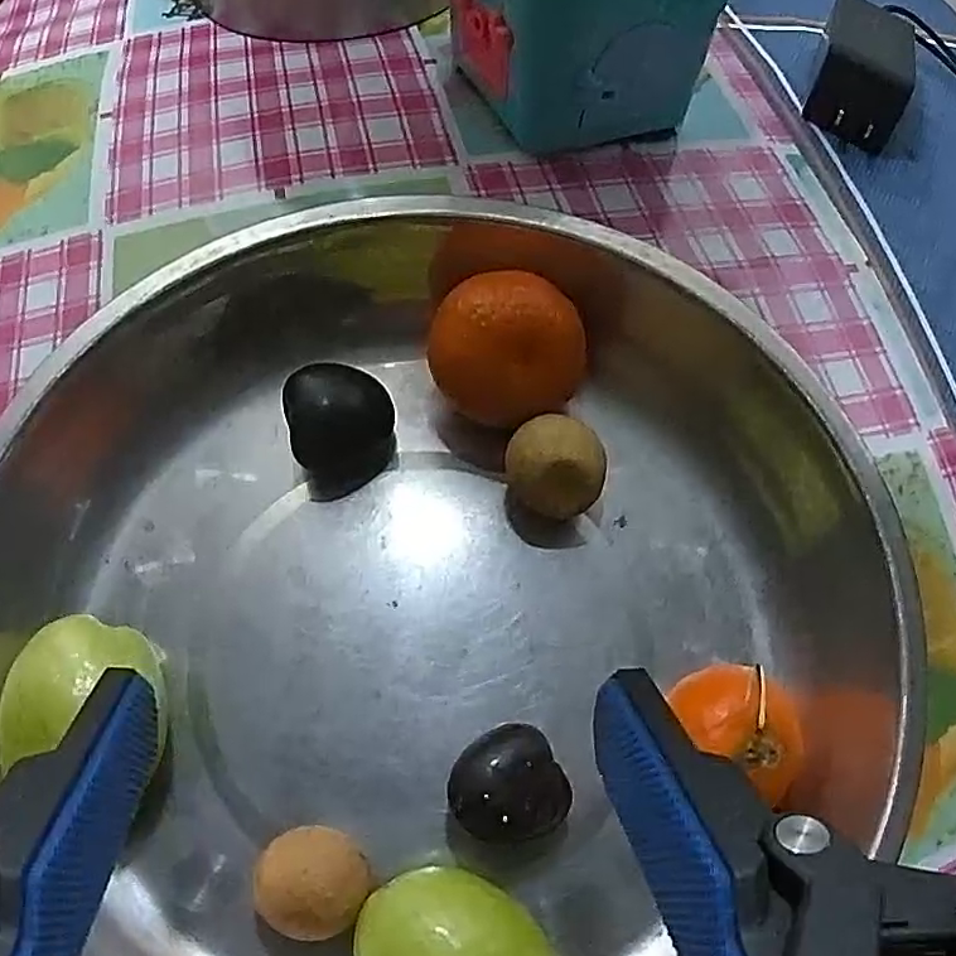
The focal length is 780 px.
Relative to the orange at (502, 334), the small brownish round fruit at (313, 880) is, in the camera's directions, 43 mm to the left, 118 mm down and 33 mm back.
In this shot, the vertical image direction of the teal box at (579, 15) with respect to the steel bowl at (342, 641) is up.
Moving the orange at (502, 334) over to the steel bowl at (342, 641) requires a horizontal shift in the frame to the left.
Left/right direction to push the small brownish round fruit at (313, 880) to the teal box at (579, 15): right.
